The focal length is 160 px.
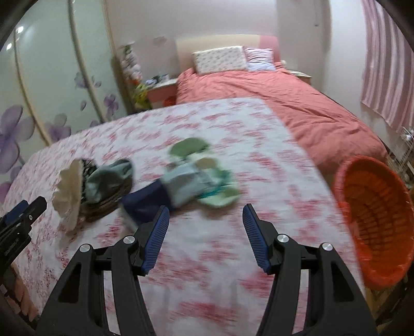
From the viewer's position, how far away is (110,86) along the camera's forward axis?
1.538 metres

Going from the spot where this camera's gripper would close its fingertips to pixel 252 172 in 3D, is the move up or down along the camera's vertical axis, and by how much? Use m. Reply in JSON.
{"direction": "up", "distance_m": 0.031}

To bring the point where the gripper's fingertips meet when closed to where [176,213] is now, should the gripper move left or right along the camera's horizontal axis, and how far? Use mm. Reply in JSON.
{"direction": "left", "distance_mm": 39}

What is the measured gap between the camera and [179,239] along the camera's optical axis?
164 mm

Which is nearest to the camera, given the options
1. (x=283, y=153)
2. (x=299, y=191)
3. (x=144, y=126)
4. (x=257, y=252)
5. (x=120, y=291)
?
(x=120, y=291)

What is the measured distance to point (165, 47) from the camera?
5.388 feet

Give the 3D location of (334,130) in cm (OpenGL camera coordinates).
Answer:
(74.8, 22.9, -70.0)

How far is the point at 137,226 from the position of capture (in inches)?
6.31

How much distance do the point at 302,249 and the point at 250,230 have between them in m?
0.034

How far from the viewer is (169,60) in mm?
1780

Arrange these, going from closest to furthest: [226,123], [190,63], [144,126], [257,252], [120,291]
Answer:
[120,291] < [257,252] < [226,123] < [144,126] < [190,63]

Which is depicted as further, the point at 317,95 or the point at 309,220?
the point at 317,95

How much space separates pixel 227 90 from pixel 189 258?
134.0cm

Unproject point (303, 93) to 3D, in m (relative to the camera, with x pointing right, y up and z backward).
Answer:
(0.864, 0.674, -1.129)

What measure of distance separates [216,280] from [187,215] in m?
0.086

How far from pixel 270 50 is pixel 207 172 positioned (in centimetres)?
239.8

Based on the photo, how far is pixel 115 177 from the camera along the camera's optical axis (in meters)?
0.208

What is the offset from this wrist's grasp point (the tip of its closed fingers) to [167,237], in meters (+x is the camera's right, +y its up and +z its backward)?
(-0.047, -0.042, -0.038)

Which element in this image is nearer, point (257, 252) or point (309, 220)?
point (257, 252)

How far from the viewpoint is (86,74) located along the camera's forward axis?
1022mm

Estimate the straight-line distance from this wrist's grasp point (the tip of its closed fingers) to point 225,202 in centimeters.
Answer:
6.1

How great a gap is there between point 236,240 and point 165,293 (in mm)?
95

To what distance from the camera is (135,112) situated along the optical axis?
2085mm

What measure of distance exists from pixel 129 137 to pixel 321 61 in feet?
10.577

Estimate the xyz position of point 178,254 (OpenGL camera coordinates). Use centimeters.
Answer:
(-3.0, -9.2, -15.1)

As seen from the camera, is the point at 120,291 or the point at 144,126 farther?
the point at 144,126

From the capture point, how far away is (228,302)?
110 mm
